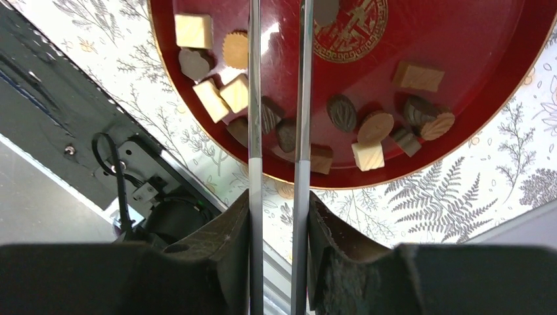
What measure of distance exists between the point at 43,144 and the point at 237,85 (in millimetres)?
220

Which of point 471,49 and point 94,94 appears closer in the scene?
point 471,49

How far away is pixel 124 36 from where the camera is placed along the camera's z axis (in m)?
0.24

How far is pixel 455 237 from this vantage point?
1.103 feet

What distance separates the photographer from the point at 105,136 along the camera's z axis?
286 millimetres

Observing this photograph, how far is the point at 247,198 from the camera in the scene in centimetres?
12.4

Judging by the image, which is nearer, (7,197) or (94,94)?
(94,94)

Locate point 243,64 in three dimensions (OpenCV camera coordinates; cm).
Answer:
(-3.1, -7.8, 23.1)

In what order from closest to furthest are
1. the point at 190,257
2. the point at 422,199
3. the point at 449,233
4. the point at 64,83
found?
the point at 190,257 → the point at 64,83 → the point at 422,199 → the point at 449,233

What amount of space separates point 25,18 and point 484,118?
0.40 m

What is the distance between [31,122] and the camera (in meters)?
0.28

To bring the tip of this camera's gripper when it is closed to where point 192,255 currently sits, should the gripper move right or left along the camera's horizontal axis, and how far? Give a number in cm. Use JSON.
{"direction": "left", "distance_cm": 2.0}

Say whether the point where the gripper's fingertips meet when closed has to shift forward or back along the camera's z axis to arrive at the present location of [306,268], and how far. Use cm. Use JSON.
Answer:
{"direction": "back", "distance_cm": 3.4}

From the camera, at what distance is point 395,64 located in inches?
9.68

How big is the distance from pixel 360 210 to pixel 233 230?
25.8cm

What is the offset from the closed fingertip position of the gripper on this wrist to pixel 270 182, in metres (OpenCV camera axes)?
(-0.010, 0.006, 0.160)

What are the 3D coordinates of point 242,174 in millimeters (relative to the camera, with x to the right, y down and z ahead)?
(-42, 15, 306)

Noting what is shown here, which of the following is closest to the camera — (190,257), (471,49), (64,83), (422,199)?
(190,257)

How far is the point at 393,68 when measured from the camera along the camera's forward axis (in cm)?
24.7

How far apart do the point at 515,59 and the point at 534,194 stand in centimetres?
16.4

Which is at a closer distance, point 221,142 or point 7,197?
point 221,142

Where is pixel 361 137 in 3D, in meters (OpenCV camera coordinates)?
(0.074, -0.021, 0.261)

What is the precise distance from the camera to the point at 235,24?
0.23m

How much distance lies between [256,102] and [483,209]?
320 mm

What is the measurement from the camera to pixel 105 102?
0.27 metres

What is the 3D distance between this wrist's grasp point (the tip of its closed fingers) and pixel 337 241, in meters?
0.07

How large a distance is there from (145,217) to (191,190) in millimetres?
66
